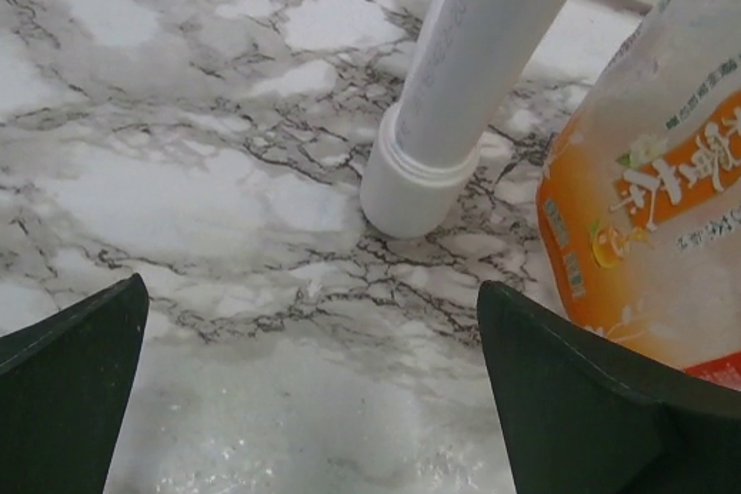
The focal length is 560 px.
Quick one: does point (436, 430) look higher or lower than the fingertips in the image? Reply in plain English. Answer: In the image, point (436, 430) appears lower than the fingertips.
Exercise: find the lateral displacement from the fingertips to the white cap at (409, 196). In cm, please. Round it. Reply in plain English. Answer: Relative to the jaws, the side-to-side position of the white cap at (409, 196) is 3 centimetres right.
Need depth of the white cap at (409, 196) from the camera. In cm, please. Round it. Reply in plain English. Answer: The distance from the camera to the white cap at (409, 196) comes out to 18 centimetres.
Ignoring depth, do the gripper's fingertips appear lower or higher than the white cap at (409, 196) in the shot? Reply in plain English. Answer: In the shot, the gripper's fingertips appear lower than the white cap at (409, 196).
